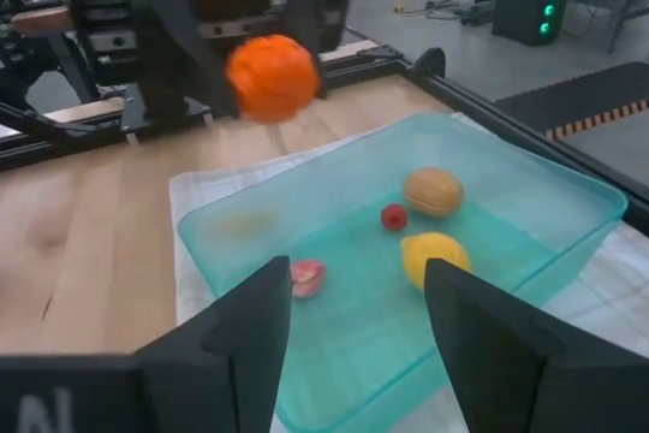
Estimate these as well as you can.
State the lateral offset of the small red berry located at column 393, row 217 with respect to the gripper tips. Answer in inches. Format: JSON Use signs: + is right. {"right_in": 1.9}
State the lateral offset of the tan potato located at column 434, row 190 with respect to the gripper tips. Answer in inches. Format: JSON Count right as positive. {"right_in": 3.2}
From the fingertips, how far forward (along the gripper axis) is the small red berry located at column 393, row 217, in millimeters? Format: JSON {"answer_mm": 220}
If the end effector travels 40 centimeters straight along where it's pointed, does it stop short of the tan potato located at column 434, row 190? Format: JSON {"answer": false}
